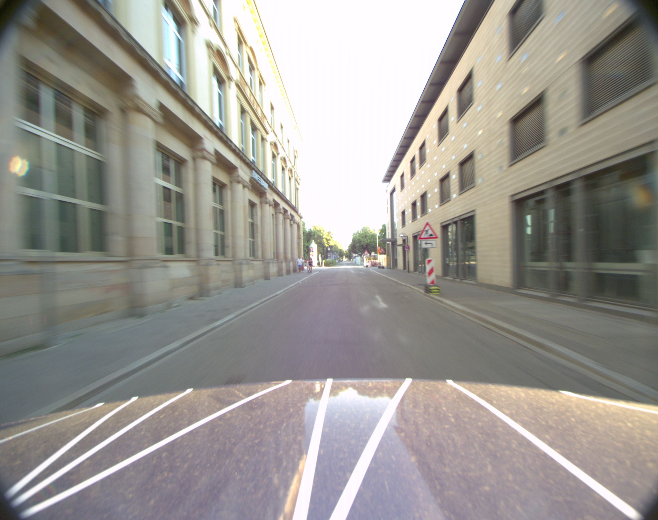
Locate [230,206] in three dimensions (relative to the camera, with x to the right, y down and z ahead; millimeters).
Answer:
(-5191, -2792, 12344)

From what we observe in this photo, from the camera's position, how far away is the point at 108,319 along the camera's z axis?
570cm

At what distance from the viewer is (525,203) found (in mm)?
7627

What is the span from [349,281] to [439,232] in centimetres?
640

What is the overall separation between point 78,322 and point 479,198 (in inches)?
526

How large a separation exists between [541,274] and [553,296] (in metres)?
1.85

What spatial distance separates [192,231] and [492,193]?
39.6ft

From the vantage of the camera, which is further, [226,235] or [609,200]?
[226,235]

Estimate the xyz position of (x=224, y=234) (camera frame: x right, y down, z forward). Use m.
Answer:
(-5.41, -1.33, 12.07)

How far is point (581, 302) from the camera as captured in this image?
18.8 ft

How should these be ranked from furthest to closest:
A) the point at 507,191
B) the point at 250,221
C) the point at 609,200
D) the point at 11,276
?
the point at 250,221, the point at 507,191, the point at 609,200, the point at 11,276

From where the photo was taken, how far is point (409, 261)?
68.7ft

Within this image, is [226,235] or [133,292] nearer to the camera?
[133,292]

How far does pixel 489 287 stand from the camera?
931 cm

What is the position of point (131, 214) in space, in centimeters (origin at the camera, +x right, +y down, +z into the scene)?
(-535, -123, 634)

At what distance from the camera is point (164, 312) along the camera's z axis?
6.96 m

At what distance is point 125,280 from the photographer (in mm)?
6262

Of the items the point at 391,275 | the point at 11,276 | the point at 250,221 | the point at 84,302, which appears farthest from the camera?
the point at 391,275

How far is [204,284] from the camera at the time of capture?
30.3 feet

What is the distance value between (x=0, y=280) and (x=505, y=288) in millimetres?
12507

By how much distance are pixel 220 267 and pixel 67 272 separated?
616 centimetres

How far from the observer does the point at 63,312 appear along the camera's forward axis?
15.8ft

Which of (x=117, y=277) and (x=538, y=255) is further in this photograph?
(x=538, y=255)
